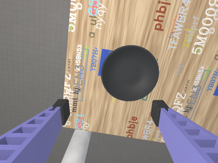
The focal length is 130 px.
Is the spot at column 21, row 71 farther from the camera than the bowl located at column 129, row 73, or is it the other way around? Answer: The spot at column 21, row 71.
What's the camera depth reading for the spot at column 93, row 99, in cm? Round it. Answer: 34 cm.
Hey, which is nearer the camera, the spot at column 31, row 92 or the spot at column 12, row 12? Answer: The spot at column 12, row 12.
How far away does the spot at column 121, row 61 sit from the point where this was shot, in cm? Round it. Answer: 31 cm.
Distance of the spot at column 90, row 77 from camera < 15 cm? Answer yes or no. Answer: No.
